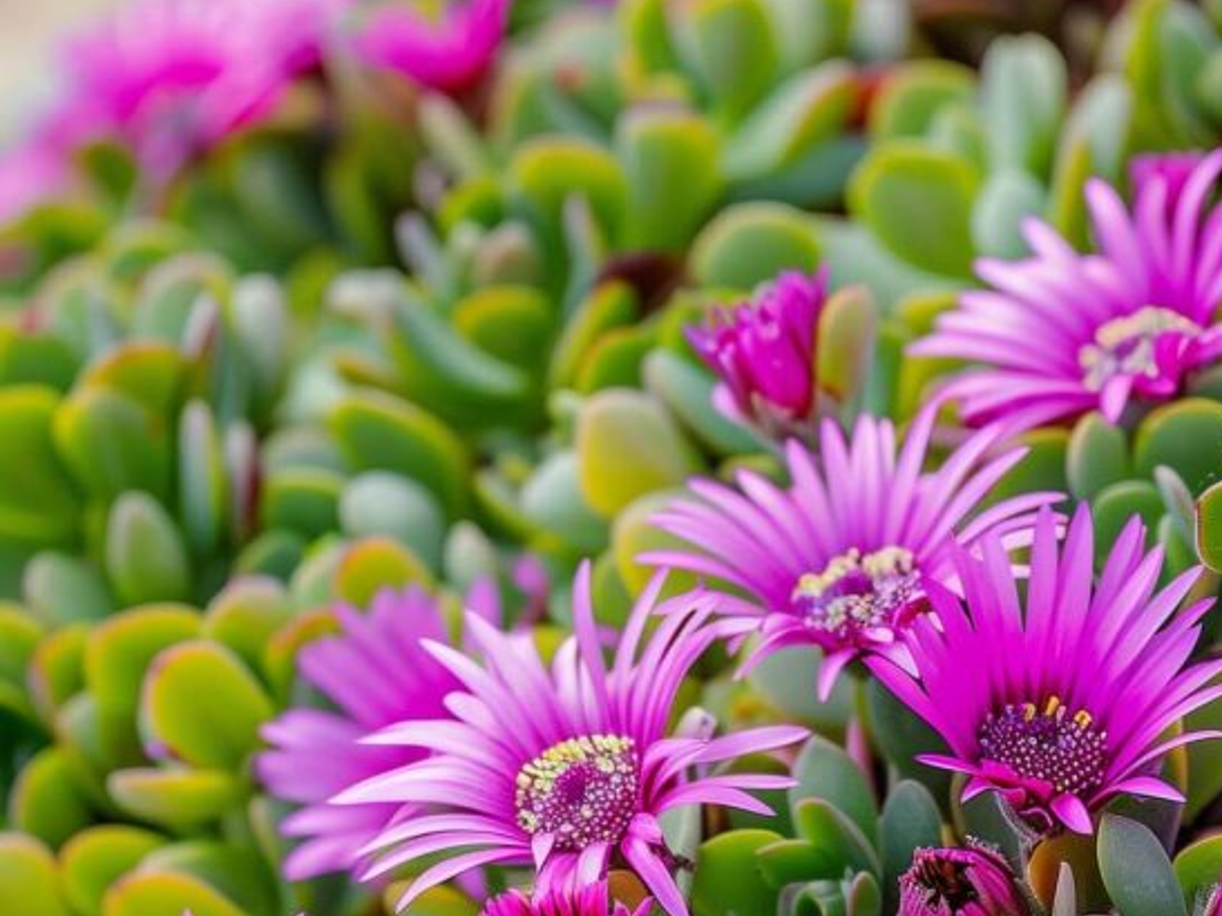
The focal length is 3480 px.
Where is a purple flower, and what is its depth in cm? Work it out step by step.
Location: (566, 758)
Endpoints: (338, 798), (798, 731)
Size in the image = √((798 - 338)² + (798 - 731)²) = 465 px
Real size ≈ 4.5 cm
Distance from the camera = focal length × real size / size in the image = 3480 × 4.5 / 465 = 33.7 cm
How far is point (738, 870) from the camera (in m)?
0.346
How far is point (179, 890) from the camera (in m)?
0.380
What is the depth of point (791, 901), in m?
0.342
